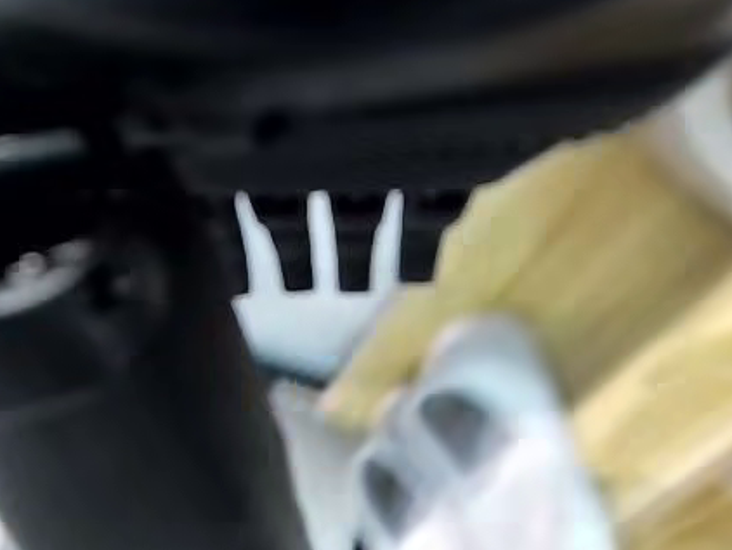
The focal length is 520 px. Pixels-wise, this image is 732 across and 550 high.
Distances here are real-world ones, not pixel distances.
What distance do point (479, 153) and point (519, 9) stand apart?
17 mm

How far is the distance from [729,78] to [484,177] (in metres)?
0.271

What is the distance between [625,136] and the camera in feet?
1.294

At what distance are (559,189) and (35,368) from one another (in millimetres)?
435

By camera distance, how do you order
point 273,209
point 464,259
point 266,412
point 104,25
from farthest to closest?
point 464,259 → point 273,209 → point 266,412 → point 104,25

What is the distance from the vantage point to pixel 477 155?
6.5cm

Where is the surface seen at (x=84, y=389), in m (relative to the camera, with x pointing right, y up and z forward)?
(-0.029, -0.012, 0.052)

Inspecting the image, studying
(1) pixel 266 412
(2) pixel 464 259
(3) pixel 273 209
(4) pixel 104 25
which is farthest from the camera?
(2) pixel 464 259

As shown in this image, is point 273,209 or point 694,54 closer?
point 694,54

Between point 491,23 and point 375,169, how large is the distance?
2.1cm

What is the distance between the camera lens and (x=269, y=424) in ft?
0.254

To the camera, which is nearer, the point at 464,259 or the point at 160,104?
the point at 160,104

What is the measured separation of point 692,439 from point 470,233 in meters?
0.229

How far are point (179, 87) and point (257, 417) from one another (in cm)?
4.4

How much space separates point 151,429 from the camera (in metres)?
0.057

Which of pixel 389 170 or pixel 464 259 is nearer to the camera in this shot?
pixel 389 170

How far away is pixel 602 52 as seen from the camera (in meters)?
0.057

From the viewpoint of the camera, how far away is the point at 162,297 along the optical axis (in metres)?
0.055

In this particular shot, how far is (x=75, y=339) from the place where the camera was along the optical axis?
0.050 metres

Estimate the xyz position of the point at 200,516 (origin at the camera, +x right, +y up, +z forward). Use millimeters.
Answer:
(-21, -30, 64)

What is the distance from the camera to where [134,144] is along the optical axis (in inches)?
2.17

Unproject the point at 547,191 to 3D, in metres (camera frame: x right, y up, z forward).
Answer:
(0.150, 0.069, 0.436)

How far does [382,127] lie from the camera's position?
0.060 m
